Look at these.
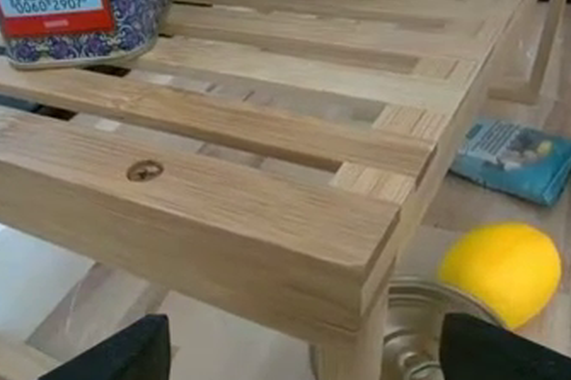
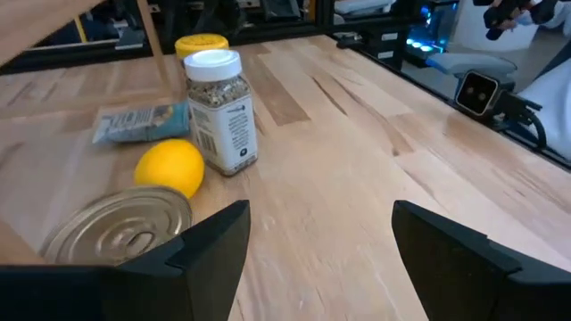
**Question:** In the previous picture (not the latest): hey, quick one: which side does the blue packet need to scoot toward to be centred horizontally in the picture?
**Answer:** left

